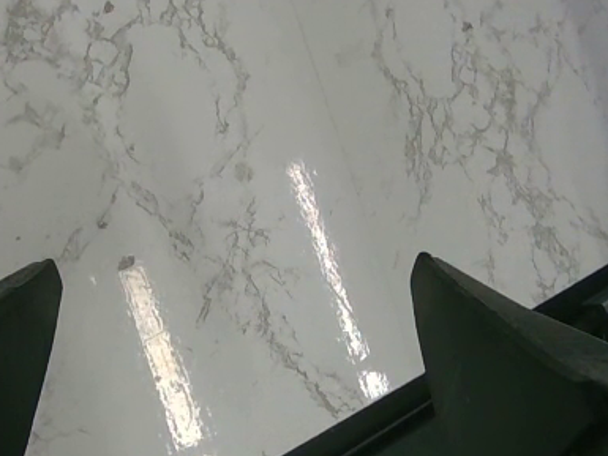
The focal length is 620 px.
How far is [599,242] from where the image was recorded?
1.846 ft

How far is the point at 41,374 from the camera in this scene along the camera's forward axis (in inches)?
5.23

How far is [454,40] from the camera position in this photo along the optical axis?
497 mm

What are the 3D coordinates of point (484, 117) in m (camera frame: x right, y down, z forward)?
(0.142, -0.088, 0.504)

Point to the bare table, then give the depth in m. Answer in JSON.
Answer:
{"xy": [231, 98], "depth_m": 0.384}

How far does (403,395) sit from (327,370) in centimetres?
6.5

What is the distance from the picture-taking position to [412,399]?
0.436 metres

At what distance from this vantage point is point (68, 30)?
0.332 meters

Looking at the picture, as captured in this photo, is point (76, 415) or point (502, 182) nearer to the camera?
point (76, 415)

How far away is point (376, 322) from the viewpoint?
42.4 cm

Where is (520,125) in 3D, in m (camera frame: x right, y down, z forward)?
(0.177, -0.085, 0.526)

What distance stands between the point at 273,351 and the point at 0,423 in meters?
0.277

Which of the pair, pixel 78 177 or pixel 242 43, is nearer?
pixel 78 177

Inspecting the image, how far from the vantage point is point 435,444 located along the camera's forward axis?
0.435 meters

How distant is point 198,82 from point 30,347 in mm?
273

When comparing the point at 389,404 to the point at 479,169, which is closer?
the point at 389,404

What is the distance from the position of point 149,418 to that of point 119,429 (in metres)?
0.017

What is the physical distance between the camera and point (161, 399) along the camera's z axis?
339 millimetres
